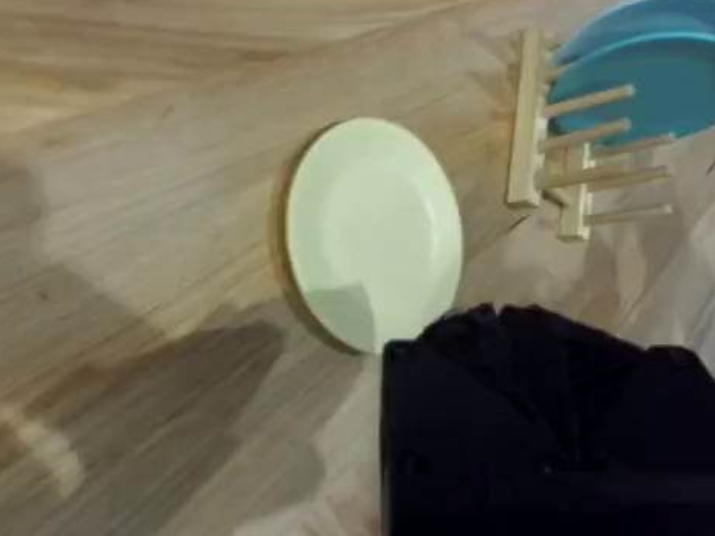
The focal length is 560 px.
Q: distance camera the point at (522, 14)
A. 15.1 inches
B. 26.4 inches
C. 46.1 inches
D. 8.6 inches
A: A. 15.1 inches
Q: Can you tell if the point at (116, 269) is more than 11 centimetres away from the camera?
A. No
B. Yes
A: B. Yes
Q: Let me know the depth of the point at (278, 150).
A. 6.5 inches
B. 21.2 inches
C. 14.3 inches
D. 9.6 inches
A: D. 9.6 inches
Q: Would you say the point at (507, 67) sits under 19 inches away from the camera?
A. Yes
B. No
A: A. Yes
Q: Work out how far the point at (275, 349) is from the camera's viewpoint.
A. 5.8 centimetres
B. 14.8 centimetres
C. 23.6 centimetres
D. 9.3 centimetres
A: C. 23.6 centimetres
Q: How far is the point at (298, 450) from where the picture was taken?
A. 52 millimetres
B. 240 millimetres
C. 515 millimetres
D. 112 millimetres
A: B. 240 millimetres
